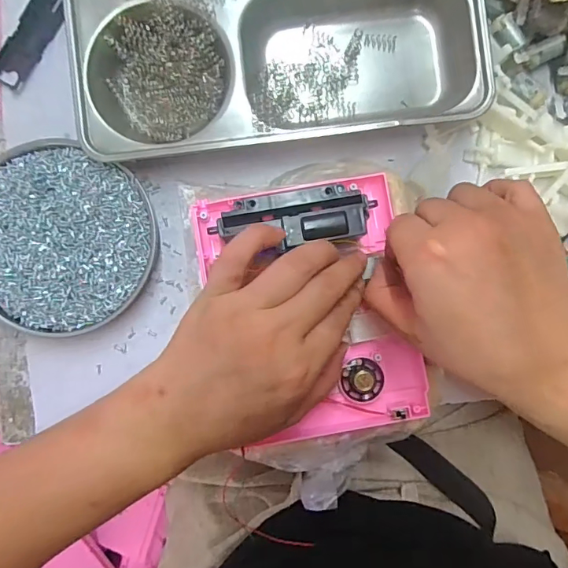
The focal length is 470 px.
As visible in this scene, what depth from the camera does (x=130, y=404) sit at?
0.26 m

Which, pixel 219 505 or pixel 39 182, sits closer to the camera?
pixel 39 182

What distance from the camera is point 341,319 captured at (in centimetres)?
27.1

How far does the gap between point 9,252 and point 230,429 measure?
0.660ft

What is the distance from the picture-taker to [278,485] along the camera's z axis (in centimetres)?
42.9

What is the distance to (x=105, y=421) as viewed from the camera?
0.836 feet

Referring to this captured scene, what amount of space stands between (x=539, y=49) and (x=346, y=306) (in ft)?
0.77

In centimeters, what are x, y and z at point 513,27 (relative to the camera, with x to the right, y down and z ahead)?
(15.6, -17.5, 31.2)

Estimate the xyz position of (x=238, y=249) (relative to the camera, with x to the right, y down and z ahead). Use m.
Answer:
(-0.024, -0.018, 0.247)

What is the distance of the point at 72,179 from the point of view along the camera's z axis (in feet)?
1.08

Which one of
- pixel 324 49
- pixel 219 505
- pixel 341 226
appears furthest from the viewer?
pixel 219 505

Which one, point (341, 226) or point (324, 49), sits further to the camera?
point (324, 49)

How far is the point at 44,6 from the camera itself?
1.111ft

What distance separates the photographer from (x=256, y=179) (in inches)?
13.86

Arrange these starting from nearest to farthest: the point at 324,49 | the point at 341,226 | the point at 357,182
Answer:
1. the point at 341,226
2. the point at 357,182
3. the point at 324,49

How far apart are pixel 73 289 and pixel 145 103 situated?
14.0 centimetres

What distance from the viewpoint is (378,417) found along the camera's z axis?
0.31 meters

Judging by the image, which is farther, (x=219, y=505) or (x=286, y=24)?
(x=219, y=505)

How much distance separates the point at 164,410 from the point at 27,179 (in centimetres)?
19.7

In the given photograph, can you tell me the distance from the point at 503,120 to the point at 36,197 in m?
0.33

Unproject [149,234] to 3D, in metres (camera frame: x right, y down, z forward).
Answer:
(-0.096, -0.036, 0.334)

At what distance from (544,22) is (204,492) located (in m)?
0.46

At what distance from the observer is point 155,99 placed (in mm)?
328
